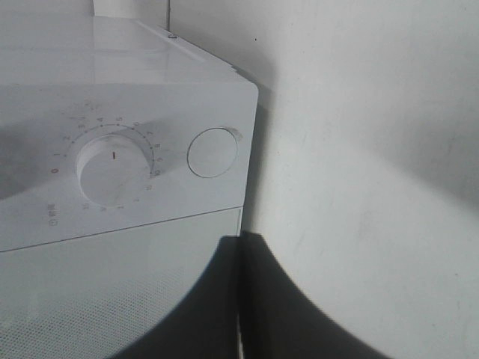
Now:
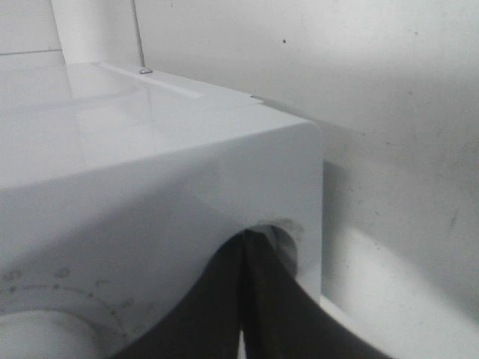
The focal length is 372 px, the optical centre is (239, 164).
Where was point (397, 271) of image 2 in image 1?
[276, 168]
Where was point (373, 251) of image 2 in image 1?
[269, 159]
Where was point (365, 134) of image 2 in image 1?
[274, 98]
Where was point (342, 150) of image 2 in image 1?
[264, 105]
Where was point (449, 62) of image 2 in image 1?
[305, 70]
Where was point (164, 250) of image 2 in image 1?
[167, 127]
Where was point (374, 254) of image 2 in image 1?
[269, 160]
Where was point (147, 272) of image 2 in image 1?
[159, 134]
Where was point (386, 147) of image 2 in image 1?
[281, 105]
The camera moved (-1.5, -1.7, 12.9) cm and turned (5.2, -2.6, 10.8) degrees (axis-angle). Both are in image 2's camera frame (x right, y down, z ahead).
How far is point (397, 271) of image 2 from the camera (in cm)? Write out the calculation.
Match in image 1: (276, 168)
Lens distortion: small
Without the rotation = (276, 168) rotated by (-5.2, 2.6, -10.8) degrees = (297, 193)
Shift in x = 297 - 397 = -100 px
Pixels from centre = 297 - 239 = 58 px
Depth = (focal length * move right - pixels from centre * move ahead) / shift = (372 * (-1.5) - 58 * 12.9) / (-100) = (-558 - 748.2) / (-100) = -1306.2 / (-100) = 13.1 cm
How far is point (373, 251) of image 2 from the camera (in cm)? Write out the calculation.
Match in image 1: (269, 159)
Lens distortion: small
Without the rotation = (269, 159) rotated by (-5.2, 2.6, -10.8) degrees = (288, 186)
Shift in x = 288 - 373 = -85 px
Pixels from centre = 288 - 239 = 49 px
Depth = (focal length * move right - pixels from centre * move ahead) / shift = (372 * (-1.5) - 49 * 12.9) / (-85) = (-558 - 632.1) / (-85) = -1190.1 / (-85) = 14.0 cm
